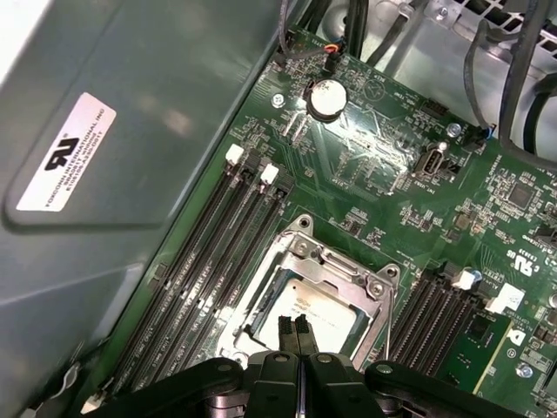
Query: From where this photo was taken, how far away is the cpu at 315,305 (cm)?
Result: Approx. 18.5 cm.
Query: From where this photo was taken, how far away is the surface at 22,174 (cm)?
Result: Approx. 7.0 cm.
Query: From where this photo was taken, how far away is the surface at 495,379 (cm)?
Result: Approx. 19.4 cm.
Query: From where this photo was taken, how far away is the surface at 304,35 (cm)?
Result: Approx. 19.7 cm.
